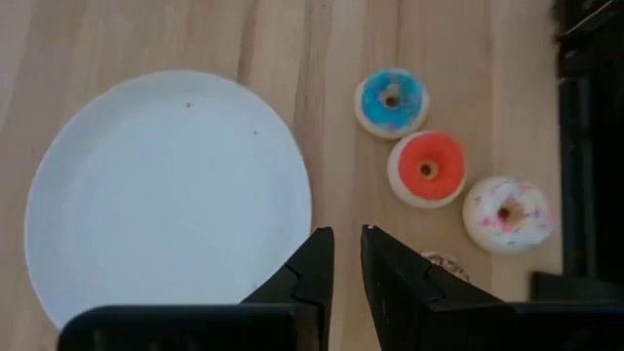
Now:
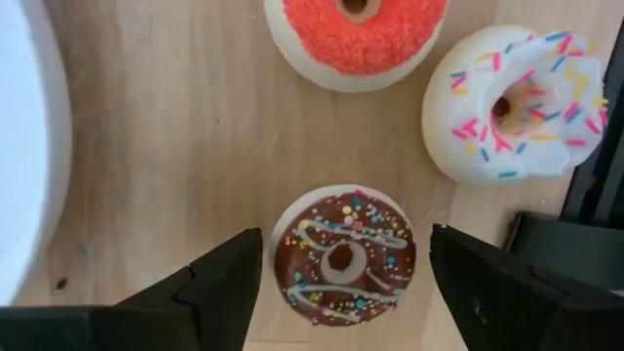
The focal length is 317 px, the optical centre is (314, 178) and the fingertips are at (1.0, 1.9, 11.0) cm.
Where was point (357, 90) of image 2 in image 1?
[431, 207]
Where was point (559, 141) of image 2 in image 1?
[534, 226]
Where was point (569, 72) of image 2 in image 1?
[529, 195]
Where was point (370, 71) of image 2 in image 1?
[437, 199]
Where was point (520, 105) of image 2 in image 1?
[512, 211]
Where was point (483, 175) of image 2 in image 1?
[499, 244]
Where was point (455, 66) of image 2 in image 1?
[475, 195]
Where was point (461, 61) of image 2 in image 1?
[477, 192]
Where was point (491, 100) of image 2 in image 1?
[495, 208]
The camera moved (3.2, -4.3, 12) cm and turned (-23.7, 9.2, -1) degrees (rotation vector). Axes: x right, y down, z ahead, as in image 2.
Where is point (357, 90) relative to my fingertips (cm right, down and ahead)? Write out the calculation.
Same point in image 1: (431, 207)
Lens distortion: small
Corrected for the turn = (431, 207) rotated by (23.7, -9.2, 1) degrees = (380, 75)
Shift in x = 380 - 357 = 23 px
Pixels from centre = 380 - 314 = 66 px
Depth = (focal length * move right - pixels from centre * move ahead) / shift = (317 * 3.2 - 66 * 12) / 23 = (1014.4 - 792) / 23 = 222.4 / 23 = 9.7 cm
Right of the camera = (x - centre x) * depth / focal length = (357 - 314) * 9.7 / 317 = 1.3 cm
Down from the camera = (y - centre y) * depth / focal length = (90 - 178) * 9.7 / 317 = -2.7 cm
Offset = (right, down, depth) - fingertips = (1.3, -2.7, 9.7) - (1.0, 1.9, 11.0) = (0.3, -4.6, -1.3) cm
Between the fingers? no
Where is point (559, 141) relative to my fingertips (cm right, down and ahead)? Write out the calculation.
Same point in image 1: (534, 226)
Lens distortion: small
Corrected for the turn = (534, 226) rotated by (23.7, -9.2, 1) degrees = (469, 97)
Shift in x = 469 - 559 = -90 px
Pixels from centre = 469 - 314 = 155 px
Depth = (focal length * move right - pixels from centre * move ahead) / shift = (317 * 3.2 - 155 * 12) / (-90) = (1014.4 - 1860) / (-90) = -845.6 / (-90) = 9.4 cm
Right of the camera = (x - centre x) * depth / focal length = (559 - 314) * 9.4 / 317 = 7.3 cm
Down from the camera = (y - centre y) * depth / focal length = (141 - 178) * 9.4 / 317 = -1.1 cm
Offset = (right, down, depth) - fingertips = (7.3, -1.1, 9.4) - (1.0, 1.9, 11.0) = (6.3, -3.0, -1.6) cm
Between the fingers? no
